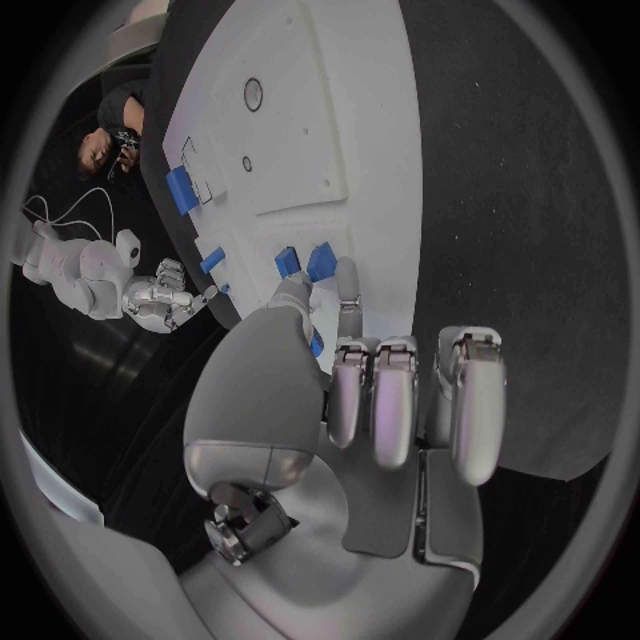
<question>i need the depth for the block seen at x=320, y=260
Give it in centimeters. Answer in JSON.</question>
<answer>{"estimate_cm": 13.8}</answer>
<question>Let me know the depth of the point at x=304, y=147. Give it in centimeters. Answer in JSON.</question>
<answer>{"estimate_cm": 9.8}</answer>
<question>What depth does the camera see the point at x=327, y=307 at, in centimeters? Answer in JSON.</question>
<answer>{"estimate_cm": 19.6}</answer>
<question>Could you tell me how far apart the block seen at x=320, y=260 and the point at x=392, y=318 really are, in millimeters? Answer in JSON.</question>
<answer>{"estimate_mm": 76}</answer>
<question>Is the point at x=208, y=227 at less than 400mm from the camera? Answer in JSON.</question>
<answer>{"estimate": true}</answer>
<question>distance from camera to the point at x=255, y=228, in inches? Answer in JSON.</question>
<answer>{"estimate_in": 7.4}</answer>
